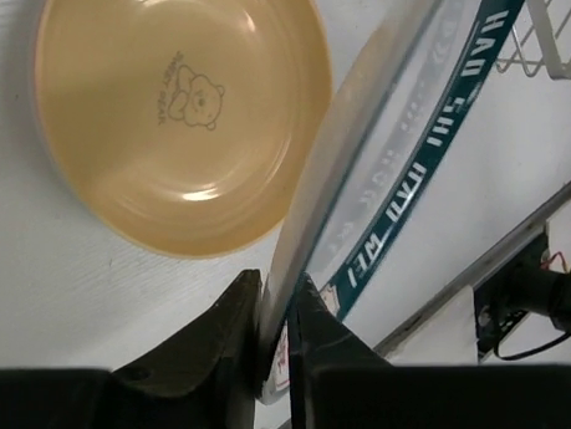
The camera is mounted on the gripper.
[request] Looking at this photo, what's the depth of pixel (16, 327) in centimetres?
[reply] ~28.0 cm.
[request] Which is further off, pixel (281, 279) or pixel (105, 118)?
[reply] Pixel (105, 118).
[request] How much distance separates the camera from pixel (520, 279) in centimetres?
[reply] ~64.7 cm.
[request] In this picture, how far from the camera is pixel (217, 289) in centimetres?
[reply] ~36.5 cm.
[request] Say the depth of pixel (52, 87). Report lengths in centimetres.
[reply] ~23.7 cm.
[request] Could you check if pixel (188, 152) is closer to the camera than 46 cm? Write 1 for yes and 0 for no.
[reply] 1
